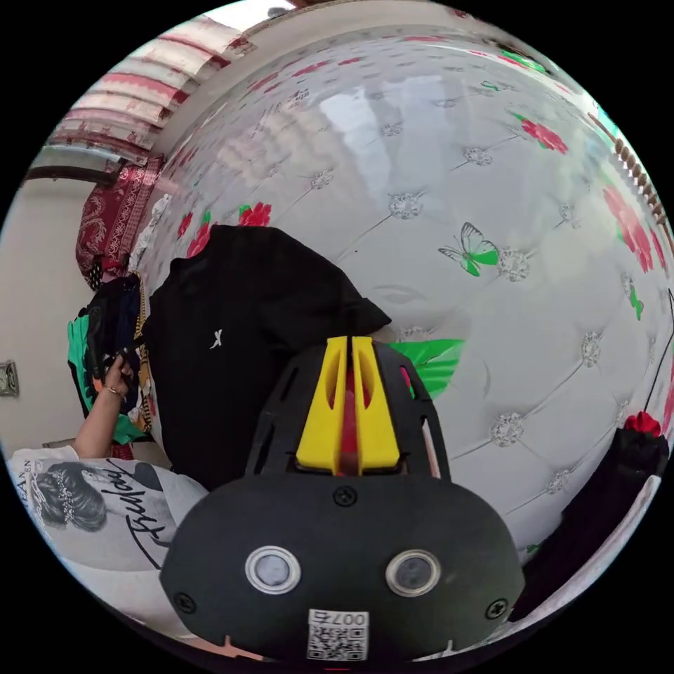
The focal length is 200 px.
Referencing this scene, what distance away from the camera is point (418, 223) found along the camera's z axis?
168mm

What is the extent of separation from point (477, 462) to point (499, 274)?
0.589 feet

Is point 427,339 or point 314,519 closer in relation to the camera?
point 314,519

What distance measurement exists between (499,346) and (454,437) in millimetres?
93

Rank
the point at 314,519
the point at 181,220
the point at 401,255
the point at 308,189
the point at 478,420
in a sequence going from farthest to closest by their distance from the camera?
the point at 181,220, the point at 308,189, the point at 401,255, the point at 478,420, the point at 314,519

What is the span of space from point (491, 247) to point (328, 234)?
0.581 ft

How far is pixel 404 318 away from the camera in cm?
17.7

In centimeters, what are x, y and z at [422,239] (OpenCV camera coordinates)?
(8.4, -10.5, 16.7)

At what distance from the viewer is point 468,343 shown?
15.2cm

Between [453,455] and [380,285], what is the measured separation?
0.183 metres

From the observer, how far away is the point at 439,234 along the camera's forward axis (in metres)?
0.160

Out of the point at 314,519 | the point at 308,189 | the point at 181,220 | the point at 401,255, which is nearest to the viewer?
the point at 314,519

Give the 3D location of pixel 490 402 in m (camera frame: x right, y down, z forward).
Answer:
(0.139, 0.052, 0.142)

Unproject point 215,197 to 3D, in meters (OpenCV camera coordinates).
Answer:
(-0.285, -0.346, 0.331)

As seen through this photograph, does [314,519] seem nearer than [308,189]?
Yes

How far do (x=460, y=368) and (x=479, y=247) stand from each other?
4.60 inches

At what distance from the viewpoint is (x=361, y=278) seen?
195 mm

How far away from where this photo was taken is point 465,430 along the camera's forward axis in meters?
0.151

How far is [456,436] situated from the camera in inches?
6.07

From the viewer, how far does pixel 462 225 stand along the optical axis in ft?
0.490

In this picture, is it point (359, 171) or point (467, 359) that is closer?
point (467, 359)

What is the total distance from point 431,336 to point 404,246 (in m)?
0.092

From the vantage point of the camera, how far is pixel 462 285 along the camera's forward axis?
154 millimetres
